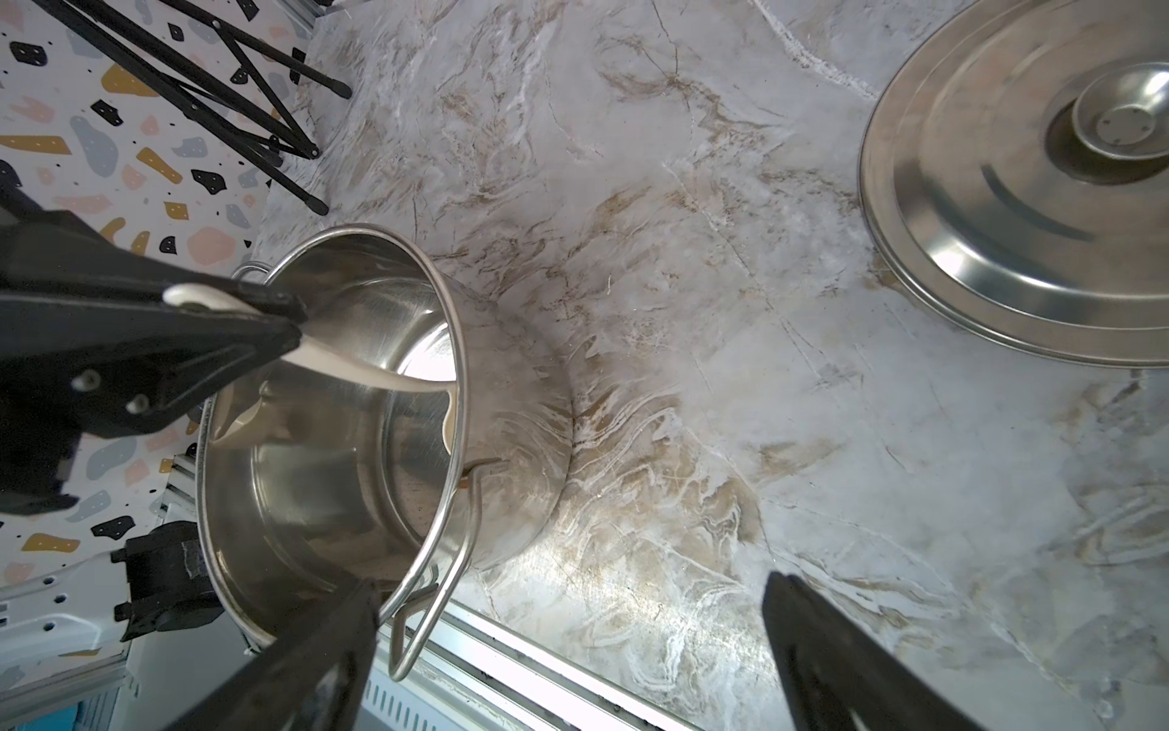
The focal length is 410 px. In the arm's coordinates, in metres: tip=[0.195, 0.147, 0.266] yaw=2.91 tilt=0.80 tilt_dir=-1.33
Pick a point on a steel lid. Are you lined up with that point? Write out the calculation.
Steel lid: at (1017, 217)
Going straight down, the gripper lands at: (716, 506)
Error right in the picture ~ 0.198 m
Error up in the picture ~ 0.175 m
Picture right, in the arm's axes = (cos(yaw), sin(yaw)) = (cos(2.91), sin(2.91)) = (-0.973, 0.230)
Picture up, in the arm's axes = (-sin(yaw), cos(yaw)) = (-0.230, -0.973)
Move = error right * picture right + error up * picture up = 0.198 * (-0.973, 0.230) + 0.175 * (-0.230, -0.973) = (-0.233, -0.125) m
Target = tip + move = (0.195, 0.147) + (-0.233, -0.125) = (-0.038, 0.022) m
Length of the move = sqrt((-0.233)**2 + (-0.125)**2) = 0.264 m
Lined up (within 0.02 m)? 0.264 >= 0.02, so no
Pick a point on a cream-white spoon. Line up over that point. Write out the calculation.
Cream-white spoon: at (314, 356)
Going straight down, the gripper lands at: (716, 506)
Error right in the picture ~ -0.137 m
Error up in the picture ~ 0.070 m
Picture right, in the arm's axes = (cos(yaw), sin(yaw)) = (cos(2.91), sin(2.91)) = (-0.973, 0.230)
Picture up, in the arm's axes = (-sin(yaw), cos(yaw)) = (-0.230, -0.973)
Move = error right * picture right + error up * picture up = -0.137 * (-0.973, 0.230) + 0.070 * (-0.230, -0.973) = (0.117, -0.100) m
Target = tip + move = (0.195, 0.147) + (0.117, -0.100) = (0.312, 0.047) m
Length of the move = sqrt(0.117**2 + (-0.100)**2) = 0.154 m
Already lined up (within 0.02 m)? 0.154 >= 0.02, so no
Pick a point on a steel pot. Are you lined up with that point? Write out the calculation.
Steel pot: at (338, 501)
Going straight down, the gripper lands at: (716, 506)
Error right in the picture ~ -0.350 m
Error up in the picture ~ -0.006 m
Picture right, in the arm's axes = (cos(yaw), sin(yaw)) = (cos(2.91), sin(2.91)) = (-0.973, 0.230)
Picture up, in the arm's axes = (-sin(yaw), cos(yaw)) = (-0.230, -0.973)
Move = error right * picture right + error up * picture up = -0.350 * (-0.973, 0.230) + (-0.006) * (-0.230, -0.973) = (0.342, -0.075) m
Target = tip + move = (0.195, 0.147) + (0.342, -0.075) = (0.537, 0.072) m
Length of the move = sqrt(0.342**2 + (-0.075)**2) = 0.350 m
Lined up (within 0.02 m)? 0.350 >= 0.02, so no
